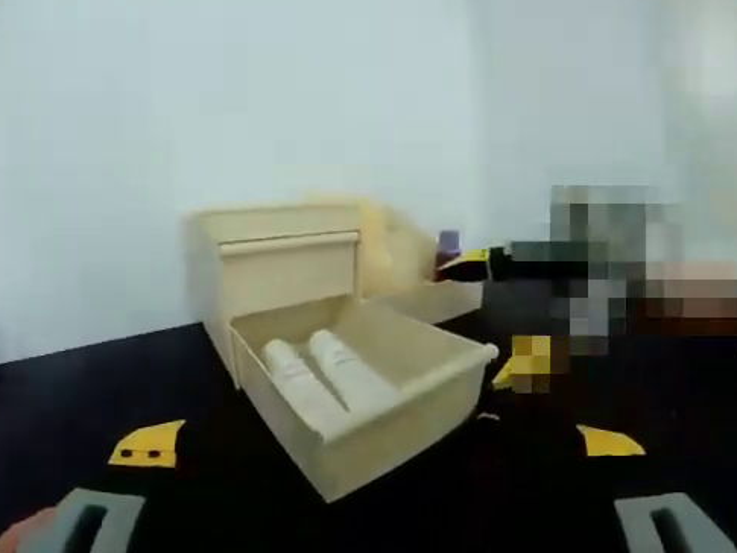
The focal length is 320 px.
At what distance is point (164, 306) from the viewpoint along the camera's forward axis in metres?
0.37

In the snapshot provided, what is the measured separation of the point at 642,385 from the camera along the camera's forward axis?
202mm

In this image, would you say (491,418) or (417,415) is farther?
(491,418)

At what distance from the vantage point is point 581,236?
20.9cm

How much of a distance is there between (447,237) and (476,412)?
0.853 feet

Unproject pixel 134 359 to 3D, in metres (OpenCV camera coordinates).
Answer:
(-0.263, 0.090, 0.283)

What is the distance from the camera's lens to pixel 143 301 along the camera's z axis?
1.146 ft

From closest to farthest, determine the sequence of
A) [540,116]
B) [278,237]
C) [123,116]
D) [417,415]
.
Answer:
[417,415], [278,237], [123,116], [540,116]

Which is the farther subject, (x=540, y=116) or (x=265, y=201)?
(x=540, y=116)

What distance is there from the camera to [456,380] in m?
0.17

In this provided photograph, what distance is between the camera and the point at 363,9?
0.47m

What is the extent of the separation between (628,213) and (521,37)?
0.75 m

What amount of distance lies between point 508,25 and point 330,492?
3.297 feet

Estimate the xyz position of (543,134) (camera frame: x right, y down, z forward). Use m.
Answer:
(0.422, -0.350, 0.648)

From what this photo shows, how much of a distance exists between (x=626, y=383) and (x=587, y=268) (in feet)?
0.40

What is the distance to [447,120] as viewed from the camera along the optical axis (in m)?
0.68

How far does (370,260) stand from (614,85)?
27.23 inches

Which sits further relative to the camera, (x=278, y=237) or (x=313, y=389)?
(x=278, y=237)

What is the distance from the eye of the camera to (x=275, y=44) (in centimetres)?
39.2

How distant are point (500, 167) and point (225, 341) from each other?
2.515 ft

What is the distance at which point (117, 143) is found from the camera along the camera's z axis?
288mm

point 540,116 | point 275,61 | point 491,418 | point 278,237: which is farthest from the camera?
point 540,116

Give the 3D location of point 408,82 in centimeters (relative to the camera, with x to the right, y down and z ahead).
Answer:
(7.9, -40.2, 57.8)
